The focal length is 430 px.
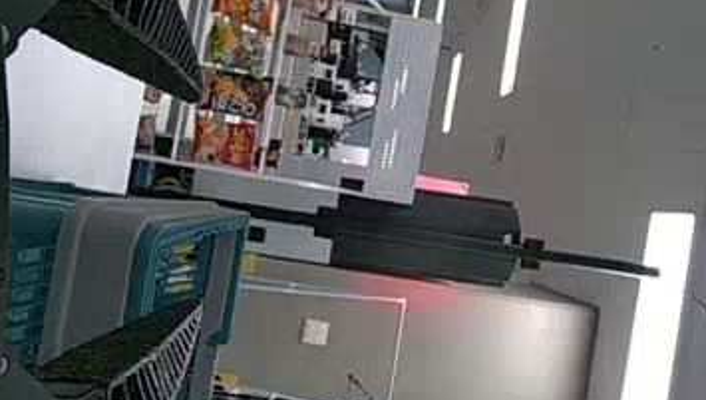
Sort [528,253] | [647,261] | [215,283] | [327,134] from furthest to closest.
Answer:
[327,134]
[647,261]
[528,253]
[215,283]

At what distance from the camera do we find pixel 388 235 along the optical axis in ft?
5.054

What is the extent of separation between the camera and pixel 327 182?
229.3 cm

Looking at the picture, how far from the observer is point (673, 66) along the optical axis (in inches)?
88.33

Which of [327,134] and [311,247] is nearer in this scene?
[311,247]

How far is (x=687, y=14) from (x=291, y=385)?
289.0 cm

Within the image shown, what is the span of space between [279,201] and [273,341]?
2.384 feet

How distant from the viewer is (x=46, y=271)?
0.275 metres

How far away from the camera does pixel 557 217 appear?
295.0 centimetres

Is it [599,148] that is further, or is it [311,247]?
[599,148]

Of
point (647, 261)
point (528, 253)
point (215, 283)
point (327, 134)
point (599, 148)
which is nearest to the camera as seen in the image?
point (215, 283)

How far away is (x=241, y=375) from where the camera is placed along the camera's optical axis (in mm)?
2250

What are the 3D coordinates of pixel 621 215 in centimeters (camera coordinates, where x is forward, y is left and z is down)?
(237.0, -152.3, 9.0)

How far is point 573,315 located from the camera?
7.616ft

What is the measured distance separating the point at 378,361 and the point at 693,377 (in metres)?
1.404

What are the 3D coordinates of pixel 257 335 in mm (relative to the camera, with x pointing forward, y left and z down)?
(2257, 495, 703)

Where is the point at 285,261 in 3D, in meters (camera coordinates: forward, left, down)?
(2.270, 0.351, 0.322)

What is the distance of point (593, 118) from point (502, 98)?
5.152ft

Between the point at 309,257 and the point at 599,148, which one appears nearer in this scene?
the point at 309,257

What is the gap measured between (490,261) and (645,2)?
216.5 centimetres

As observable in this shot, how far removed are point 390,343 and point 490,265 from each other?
88.7cm

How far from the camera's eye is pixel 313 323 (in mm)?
2262

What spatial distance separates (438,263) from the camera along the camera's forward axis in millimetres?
1625
